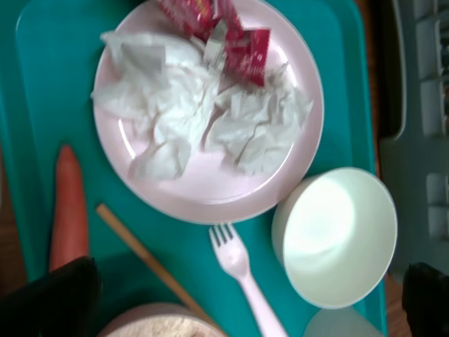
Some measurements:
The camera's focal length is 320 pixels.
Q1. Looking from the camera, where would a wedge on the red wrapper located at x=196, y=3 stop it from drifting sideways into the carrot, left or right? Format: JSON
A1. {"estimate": "left"}

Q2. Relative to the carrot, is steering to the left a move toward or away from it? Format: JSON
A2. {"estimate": "toward"}

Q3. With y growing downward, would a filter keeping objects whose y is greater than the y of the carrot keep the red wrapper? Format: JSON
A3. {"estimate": "no"}

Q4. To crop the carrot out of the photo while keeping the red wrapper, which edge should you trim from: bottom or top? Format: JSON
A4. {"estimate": "bottom"}

